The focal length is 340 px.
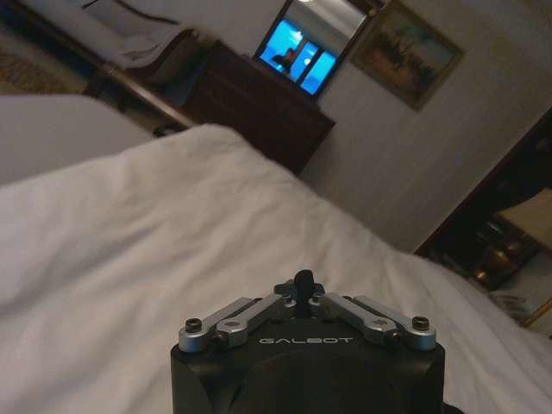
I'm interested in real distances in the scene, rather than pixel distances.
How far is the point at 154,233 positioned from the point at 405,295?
80.2 cm

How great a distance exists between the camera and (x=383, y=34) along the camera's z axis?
2891 mm

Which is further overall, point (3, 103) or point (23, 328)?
point (3, 103)

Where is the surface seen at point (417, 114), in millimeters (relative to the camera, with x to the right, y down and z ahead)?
(1268, -887, 3094)

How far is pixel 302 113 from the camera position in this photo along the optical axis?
270.1cm

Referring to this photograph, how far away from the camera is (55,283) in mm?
374

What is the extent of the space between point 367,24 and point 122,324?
3160 mm

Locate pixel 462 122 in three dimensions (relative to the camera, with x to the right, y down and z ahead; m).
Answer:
(1.686, -0.817, 3.089)

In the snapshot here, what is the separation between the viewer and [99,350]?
349 millimetres

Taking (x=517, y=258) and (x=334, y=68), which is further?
(x=334, y=68)

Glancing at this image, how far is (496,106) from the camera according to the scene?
303.0 cm

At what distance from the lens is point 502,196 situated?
300.6 cm

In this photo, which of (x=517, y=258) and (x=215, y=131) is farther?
(x=517, y=258)

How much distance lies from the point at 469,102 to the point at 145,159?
3.181m

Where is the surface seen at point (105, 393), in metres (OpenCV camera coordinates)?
(-0.161, 0.170, 0.315)

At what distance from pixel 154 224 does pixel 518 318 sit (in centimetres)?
211.1

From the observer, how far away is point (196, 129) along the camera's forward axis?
1.133 m

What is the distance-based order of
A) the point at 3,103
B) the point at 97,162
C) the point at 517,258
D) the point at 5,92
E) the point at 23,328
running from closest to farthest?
the point at 23,328, the point at 97,162, the point at 3,103, the point at 5,92, the point at 517,258

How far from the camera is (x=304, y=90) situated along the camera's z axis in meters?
3.057

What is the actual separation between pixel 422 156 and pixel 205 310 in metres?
3.170

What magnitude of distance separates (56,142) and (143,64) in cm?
179.4

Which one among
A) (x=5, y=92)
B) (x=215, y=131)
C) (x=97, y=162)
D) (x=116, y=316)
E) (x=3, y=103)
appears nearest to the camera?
(x=116, y=316)

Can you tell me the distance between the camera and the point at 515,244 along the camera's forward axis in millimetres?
2150
